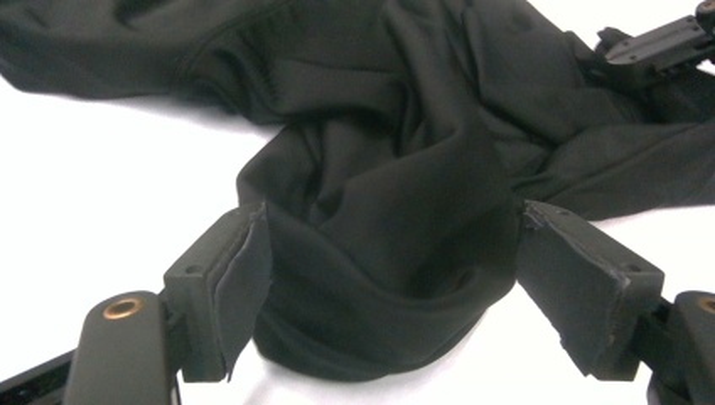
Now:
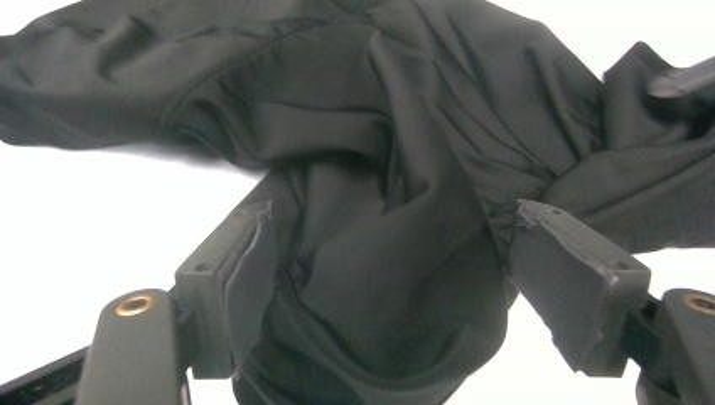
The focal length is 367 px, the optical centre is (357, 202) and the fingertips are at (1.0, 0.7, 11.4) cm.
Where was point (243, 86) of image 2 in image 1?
[262, 41]
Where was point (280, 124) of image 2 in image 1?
[298, 80]
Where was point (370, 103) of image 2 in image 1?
[386, 64]
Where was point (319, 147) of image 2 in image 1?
[336, 104]
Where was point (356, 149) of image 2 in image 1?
[372, 107]
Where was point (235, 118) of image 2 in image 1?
[253, 71]
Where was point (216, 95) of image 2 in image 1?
[236, 46]
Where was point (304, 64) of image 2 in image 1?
[321, 24]
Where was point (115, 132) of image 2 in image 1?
[131, 81]
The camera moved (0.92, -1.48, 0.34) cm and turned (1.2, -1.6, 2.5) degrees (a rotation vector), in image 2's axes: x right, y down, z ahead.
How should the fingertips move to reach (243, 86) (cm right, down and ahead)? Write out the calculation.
Match in image 1: (262, 41)
Lens distortion: small
With the camera's turn undone = (262, 41) rotated by (-1.2, 1.6, -2.5) degrees = (267, 55)
Parallax in y = 55 − 86 = -31 px
Pixels from centre = 55 − 202 = -147 px
Depth = (focal length × move down − pixels from centre × move ahead) / parallax = (367 × (-1.48) − (-147) × 0.34) / (-31) = (-543.16 − (-49.98)) / (-31) = -493.18 / (-31) = 15.9 cm
Right of the camera = (x − centre x) × depth / focal length = (243 − 357) × 15.9 / 367 = -4.9 cm
Down from the camera = (y − centre y) × depth / focal length = (86 − 202) × 15.9 / 367 = -5.0 cm
From the fingertips = (right, down, depth) − fingertips = (-4.9, -5.0, 15.9) − (1.0, 0.7, 11.4) = (-5.9, -5.7, 4.5) cm
Between the fingers? no
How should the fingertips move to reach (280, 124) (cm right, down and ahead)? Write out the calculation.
Match in image 1: (298, 80)
Lens distortion: small
With the camera's turn undone = (298, 80) rotated by (-1.2, 1.6, -2.5) degrees = (304, 91)
Parallax in y = 91 − 124 = -33 px
Pixels from centre = 91 − 202 = -111 px
Depth = (focal length × move down − pixels from centre × move ahead) / parallax = (367 × (-1.48) − (-111) × 0.34) / (-33) = (-543.16 − (-37.74)) / (-33) = -505.42 / (-33) = 15.3 cm
Right of the camera = (x − centre x) × depth / focal length = (280 − 357) × 15.3 / 367 = -3.2 cm
Down from the camera = (y − centre y) × depth / focal length = (124 − 202) × 15.3 / 367 = -3.3 cm
From the fingertips = (right, down, depth) − fingertips = (-3.2, -3.3, 15.3) − (1.0, 0.7, 11.4) = (-4.2, -4.0, 3.9) cm
Between the fingers? no
